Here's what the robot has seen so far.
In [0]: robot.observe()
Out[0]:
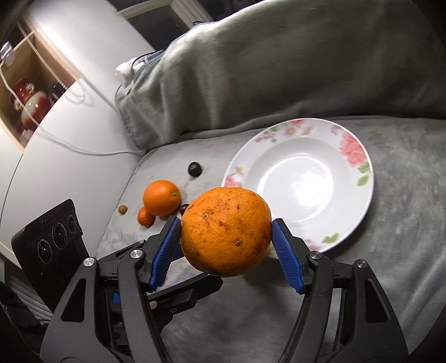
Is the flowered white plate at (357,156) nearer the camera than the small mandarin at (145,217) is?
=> Yes
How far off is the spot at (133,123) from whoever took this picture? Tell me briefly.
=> It's about 459mm away.
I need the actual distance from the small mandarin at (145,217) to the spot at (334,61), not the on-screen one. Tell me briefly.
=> 406mm or so.
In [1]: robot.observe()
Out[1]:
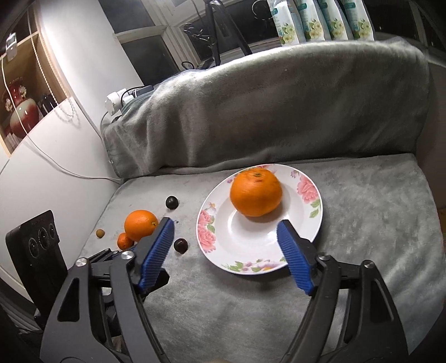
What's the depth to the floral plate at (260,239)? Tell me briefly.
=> Around 218mm.
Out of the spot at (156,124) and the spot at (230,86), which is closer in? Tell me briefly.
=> It's the spot at (230,86).
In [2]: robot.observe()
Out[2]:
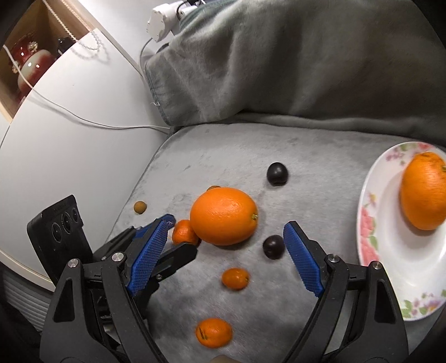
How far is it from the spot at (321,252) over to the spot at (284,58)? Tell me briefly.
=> Roughly 209mm.
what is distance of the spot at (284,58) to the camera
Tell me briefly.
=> I'd estimate 168mm.
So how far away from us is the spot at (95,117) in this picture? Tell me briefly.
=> Somewhere near 296mm.
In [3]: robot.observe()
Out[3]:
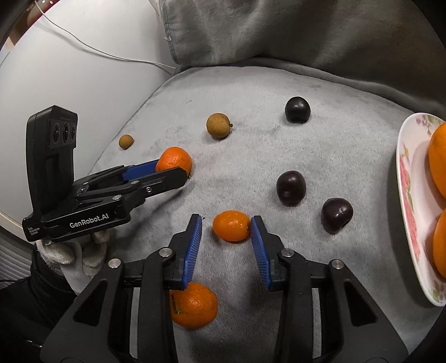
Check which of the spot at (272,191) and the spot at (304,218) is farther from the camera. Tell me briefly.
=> Looks like the spot at (272,191).
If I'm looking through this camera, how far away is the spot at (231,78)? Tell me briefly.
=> 251mm from the camera.
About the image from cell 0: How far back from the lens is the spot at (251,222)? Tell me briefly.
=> 106mm.
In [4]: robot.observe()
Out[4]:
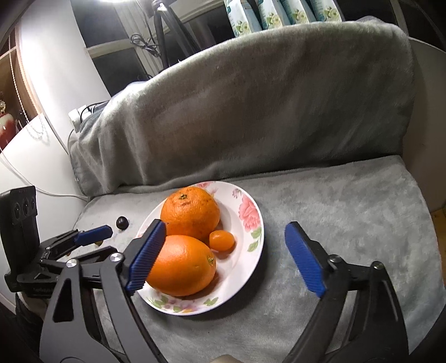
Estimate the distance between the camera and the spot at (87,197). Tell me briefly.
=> Around 471mm.
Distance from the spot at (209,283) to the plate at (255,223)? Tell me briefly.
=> 78mm
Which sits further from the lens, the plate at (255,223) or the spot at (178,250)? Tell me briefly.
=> The plate at (255,223) is more distant.
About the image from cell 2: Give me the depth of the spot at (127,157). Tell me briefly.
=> 380mm from the camera.
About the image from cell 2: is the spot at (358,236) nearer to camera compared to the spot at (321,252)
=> No
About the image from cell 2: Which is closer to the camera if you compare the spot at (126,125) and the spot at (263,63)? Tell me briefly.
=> The spot at (263,63), by the look of it.
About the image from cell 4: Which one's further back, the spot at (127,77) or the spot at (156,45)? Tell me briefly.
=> The spot at (127,77).
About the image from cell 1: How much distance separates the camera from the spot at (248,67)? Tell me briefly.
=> Looks like 215mm.
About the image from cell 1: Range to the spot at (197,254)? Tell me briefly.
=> It's about 243mm away.
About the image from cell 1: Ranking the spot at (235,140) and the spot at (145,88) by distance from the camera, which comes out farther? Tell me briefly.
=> The spot at (145,88) is the more distant one.
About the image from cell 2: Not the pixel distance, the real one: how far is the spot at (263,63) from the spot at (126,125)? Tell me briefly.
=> My estimate is 342mm.
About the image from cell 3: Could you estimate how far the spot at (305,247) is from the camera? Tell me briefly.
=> 104mm or so.
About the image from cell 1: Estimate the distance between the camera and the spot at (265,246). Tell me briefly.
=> Close to 206mm.
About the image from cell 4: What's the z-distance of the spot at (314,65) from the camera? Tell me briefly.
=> The spot at (314,65) sits about 141mm away.
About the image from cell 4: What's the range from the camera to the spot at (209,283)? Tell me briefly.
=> I'd estimate 149mm.
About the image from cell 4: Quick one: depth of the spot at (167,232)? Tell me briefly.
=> That's 181mm.
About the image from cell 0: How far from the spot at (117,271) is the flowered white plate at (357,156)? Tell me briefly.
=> 220mm
